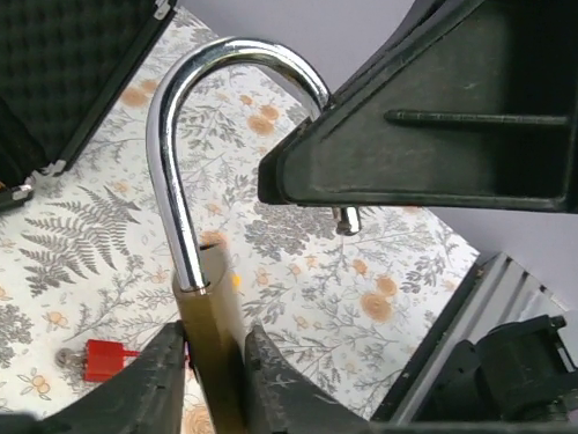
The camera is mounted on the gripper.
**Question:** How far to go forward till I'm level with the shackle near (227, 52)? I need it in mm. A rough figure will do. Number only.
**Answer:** 41

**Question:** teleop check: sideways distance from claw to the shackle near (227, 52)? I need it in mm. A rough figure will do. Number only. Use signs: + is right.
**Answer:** +4

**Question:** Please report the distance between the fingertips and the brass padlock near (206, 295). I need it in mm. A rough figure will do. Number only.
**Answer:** 25

